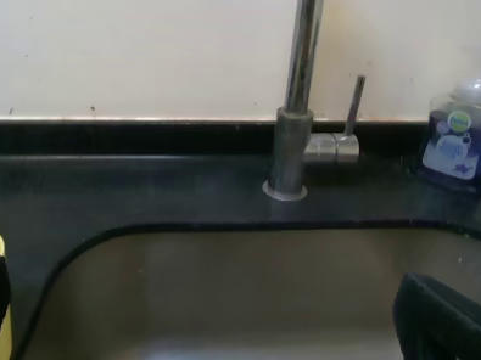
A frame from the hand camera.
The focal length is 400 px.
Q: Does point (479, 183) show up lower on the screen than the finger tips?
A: no
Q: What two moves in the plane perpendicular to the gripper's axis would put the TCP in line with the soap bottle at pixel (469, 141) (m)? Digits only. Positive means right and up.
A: 0.287, -0.129
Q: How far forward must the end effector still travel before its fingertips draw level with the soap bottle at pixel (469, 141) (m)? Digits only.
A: 0.316
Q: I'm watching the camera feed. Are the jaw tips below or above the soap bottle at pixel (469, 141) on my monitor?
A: below
